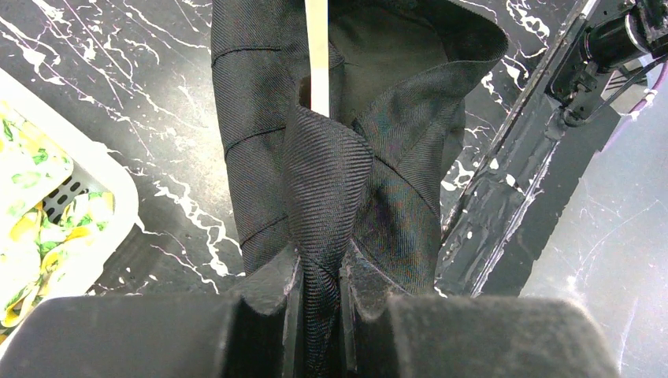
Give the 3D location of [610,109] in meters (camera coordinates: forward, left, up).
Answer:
(0.463, -0.390, 0.114)

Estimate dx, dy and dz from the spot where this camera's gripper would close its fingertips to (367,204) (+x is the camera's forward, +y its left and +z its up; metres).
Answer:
(0.036, -0.024, 0.011)

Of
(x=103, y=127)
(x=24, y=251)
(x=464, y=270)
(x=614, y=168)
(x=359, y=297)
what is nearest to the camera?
(x=359, y=297)

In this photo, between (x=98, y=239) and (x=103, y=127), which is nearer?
(x=98, y=239)

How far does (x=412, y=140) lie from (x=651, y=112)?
0.509m

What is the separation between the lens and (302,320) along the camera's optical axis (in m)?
0.096

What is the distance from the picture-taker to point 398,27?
0.213 metres

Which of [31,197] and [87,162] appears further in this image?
[31,197]

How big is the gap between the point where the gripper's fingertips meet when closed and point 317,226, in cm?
4.6

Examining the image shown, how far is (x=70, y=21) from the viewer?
334mm

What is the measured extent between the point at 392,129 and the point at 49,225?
290mm

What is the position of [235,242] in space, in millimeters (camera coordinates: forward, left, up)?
(353, 95, -52)

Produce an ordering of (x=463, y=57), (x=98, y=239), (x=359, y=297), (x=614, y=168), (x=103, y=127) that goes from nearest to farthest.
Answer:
(x=359, y=297), (x=463, y=57), (x=98, y=239), (x=103, y=127), (x=614, y=168)

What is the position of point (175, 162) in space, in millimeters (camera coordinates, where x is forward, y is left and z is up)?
(345, 155, 30)

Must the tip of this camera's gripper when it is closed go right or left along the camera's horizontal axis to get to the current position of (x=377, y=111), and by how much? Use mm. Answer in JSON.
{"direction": "right", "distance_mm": 31}

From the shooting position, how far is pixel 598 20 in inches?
17.92

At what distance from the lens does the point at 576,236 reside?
43.9cm

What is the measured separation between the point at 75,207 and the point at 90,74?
0.135 meters

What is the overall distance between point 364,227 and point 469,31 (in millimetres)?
132

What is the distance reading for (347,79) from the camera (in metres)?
0.216

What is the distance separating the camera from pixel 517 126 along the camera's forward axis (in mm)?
431

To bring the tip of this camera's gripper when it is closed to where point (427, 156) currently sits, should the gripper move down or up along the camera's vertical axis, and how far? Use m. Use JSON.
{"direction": "up", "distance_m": 0.039}

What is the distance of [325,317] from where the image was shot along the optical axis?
0.102 metres

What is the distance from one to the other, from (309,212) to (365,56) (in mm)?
149

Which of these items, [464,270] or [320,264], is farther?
[464,270]

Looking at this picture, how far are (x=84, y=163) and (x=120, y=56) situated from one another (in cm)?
16.1

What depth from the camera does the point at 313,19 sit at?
13.7 cm
